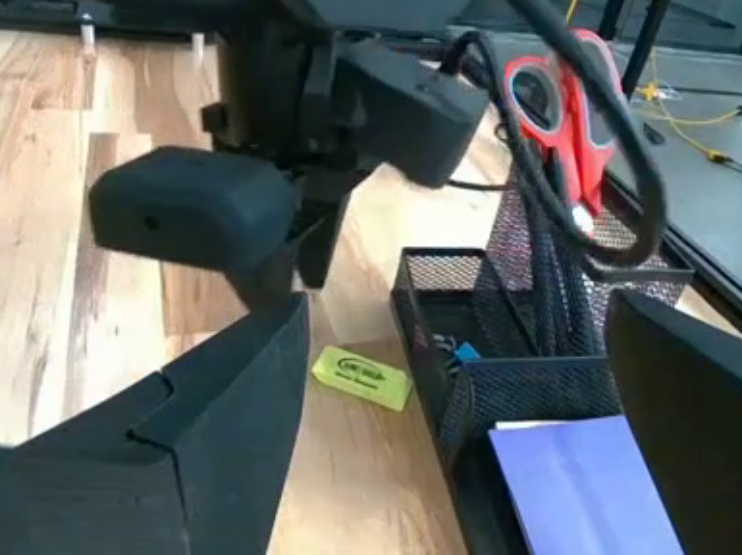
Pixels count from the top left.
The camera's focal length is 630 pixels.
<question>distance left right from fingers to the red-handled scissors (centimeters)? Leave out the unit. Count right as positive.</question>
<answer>5.3</answer>
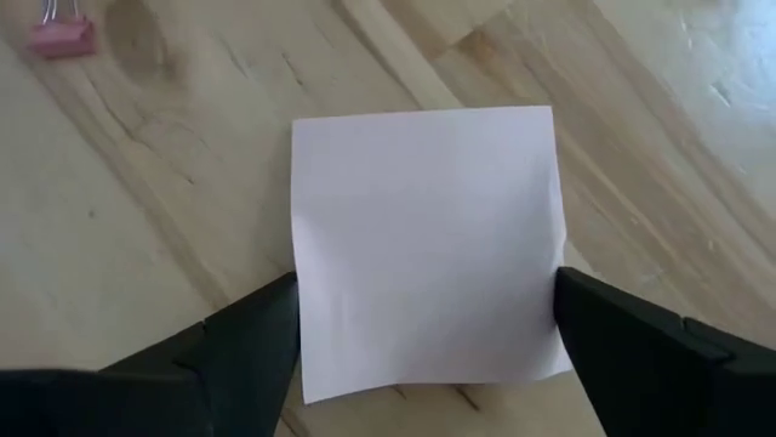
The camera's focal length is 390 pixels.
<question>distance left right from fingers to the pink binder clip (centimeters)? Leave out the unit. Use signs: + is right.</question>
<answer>-10.6</answer>
